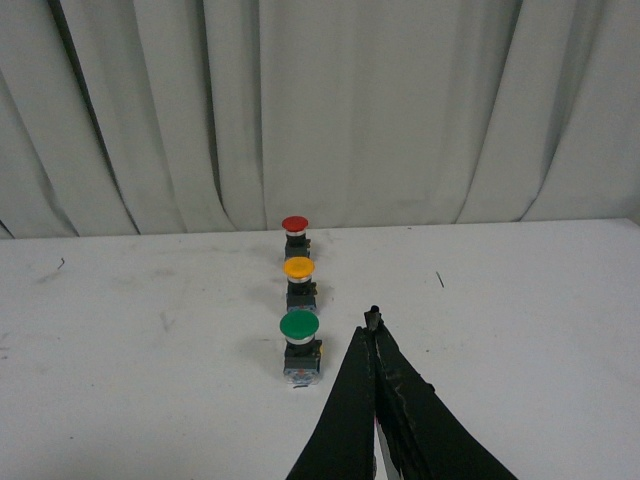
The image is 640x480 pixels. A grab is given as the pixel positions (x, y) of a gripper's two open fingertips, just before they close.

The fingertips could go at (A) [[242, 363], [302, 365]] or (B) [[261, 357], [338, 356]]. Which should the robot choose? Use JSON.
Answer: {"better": "B", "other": "finger_hits_object"}

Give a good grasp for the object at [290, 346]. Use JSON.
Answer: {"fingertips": [[271, 344], [329, 344]]}

